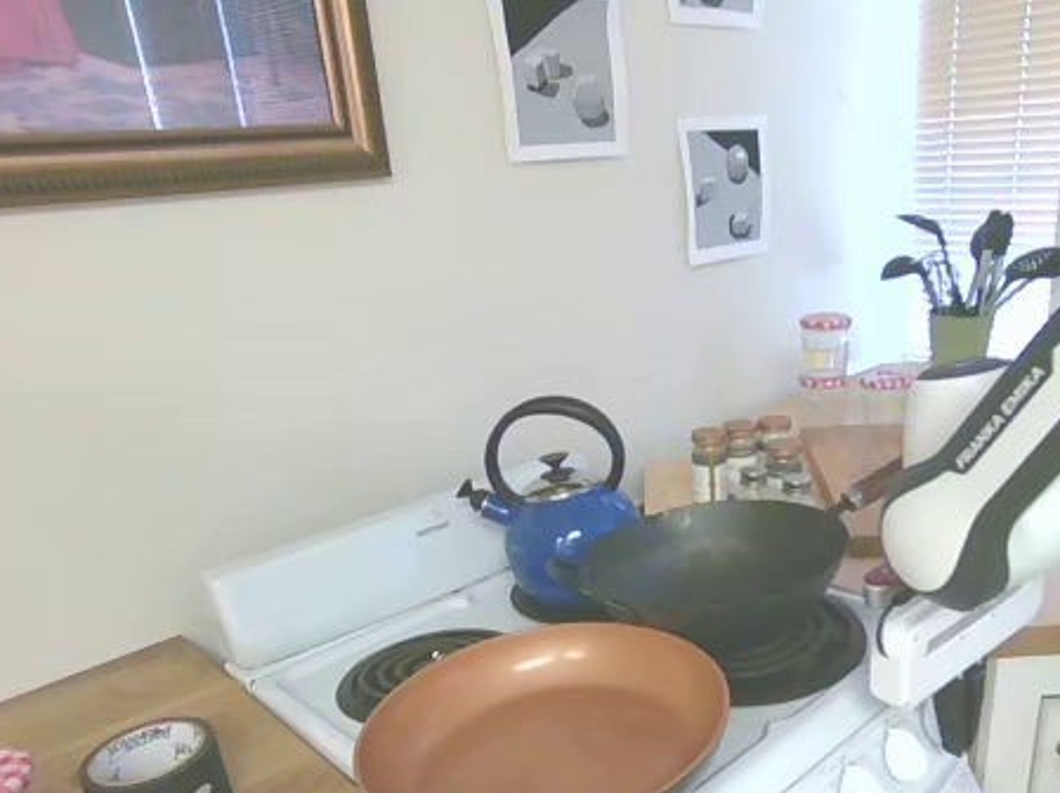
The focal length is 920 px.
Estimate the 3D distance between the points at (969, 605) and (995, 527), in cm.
6.5
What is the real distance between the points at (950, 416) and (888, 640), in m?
0.17
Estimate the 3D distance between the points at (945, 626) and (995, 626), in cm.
7.0
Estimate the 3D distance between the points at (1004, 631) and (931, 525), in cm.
26.3
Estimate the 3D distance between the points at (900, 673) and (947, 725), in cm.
13.5
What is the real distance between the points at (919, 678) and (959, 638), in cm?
5.3
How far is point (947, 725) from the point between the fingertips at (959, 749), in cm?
3.5
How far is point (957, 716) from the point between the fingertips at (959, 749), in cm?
5.2
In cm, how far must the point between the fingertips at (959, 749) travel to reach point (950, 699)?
6.8
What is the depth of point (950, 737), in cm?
80.9
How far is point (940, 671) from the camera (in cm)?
73.5
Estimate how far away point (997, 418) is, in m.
0.52
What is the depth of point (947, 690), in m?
0.78
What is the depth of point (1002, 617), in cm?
77.4
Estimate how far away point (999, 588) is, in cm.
57.4
